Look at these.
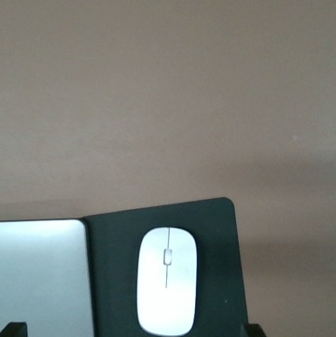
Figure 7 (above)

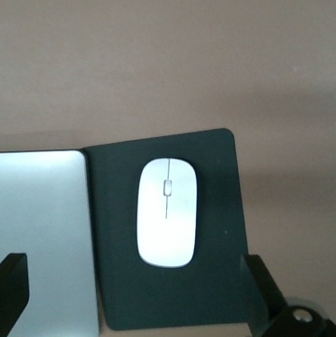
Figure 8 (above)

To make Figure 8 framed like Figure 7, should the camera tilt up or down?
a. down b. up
b. up

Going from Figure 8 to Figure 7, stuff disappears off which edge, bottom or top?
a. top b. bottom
b. bottom

